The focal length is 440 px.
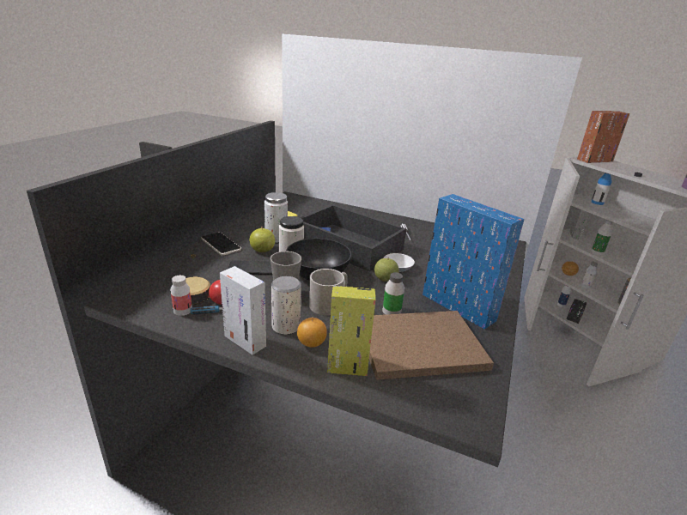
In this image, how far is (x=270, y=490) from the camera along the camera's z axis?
4.516 ft

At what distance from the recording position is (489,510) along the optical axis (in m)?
1.363

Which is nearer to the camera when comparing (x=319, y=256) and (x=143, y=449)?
(x=319, y=256)

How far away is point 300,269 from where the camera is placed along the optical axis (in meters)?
1.168

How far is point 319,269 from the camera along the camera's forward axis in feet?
3.662

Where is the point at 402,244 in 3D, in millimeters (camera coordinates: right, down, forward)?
(190, -43, 1422)

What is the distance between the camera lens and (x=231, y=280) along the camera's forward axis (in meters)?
0.897

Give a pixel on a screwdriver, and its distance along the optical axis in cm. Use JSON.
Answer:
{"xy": [205, 310], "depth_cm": 105.7}

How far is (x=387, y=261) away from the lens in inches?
48.31

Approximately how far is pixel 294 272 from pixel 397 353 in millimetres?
329

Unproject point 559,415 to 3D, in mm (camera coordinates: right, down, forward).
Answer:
(844, 619, 1724)

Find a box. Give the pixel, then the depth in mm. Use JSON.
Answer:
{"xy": [471, 257], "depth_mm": 1049}

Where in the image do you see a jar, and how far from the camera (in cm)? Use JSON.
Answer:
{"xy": [275, 212], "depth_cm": 137.1}

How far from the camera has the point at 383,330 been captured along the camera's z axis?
101.4 centimetres

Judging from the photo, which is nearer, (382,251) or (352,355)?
(352,355)

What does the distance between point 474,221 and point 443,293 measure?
0.731 feet

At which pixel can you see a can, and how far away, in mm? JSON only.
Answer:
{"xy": [286, 305], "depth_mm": 969}

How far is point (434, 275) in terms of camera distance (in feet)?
3.777

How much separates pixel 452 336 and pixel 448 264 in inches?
7.52

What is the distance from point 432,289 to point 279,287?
0.429 meters

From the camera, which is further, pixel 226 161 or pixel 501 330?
pixel 226 161
